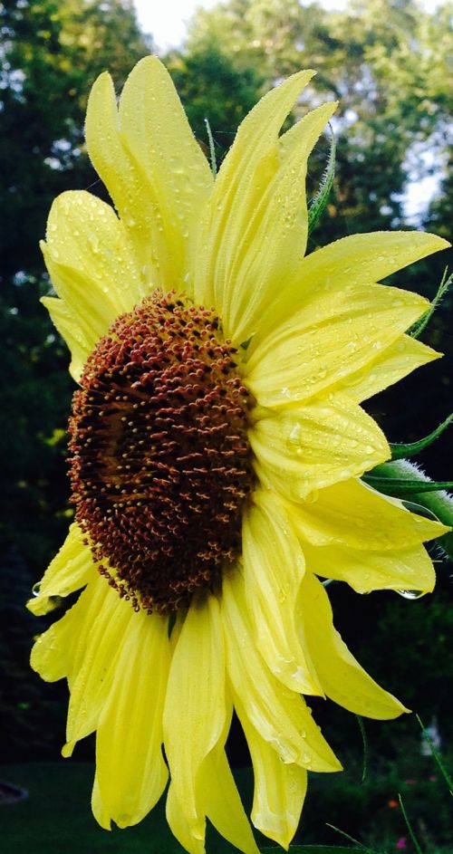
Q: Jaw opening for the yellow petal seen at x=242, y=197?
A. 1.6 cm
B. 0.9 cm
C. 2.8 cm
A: C
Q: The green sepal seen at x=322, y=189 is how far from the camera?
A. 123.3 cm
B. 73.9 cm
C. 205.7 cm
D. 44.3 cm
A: D
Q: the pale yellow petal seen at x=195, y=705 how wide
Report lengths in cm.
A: 1.9 cm
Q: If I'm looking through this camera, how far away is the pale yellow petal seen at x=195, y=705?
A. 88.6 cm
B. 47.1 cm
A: B
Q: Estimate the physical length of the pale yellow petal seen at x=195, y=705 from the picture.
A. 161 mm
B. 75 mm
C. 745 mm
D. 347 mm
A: B
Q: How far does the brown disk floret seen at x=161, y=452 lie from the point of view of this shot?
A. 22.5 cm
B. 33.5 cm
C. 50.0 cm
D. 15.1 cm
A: C
